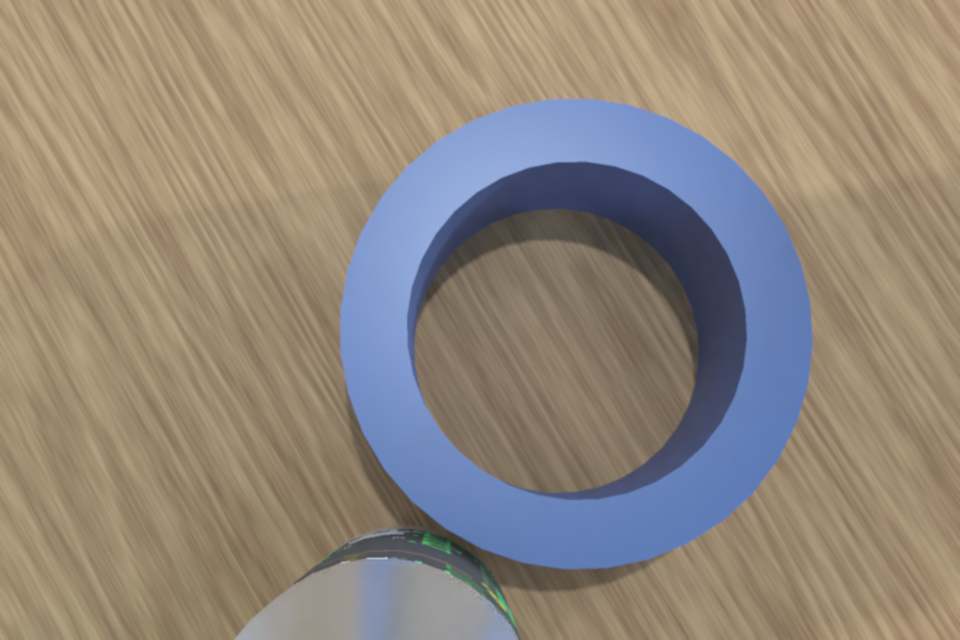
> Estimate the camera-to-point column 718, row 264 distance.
Around 25.5cm.
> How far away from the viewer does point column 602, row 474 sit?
Around 28.6cm.
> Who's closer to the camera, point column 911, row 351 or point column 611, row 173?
Point column 611, row 173.
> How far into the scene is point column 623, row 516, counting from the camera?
Around 23.7cm.
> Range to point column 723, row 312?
Around 26.2cm.
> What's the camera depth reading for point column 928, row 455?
Around 28.9cm.
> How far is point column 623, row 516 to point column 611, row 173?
Around 7.9cm.
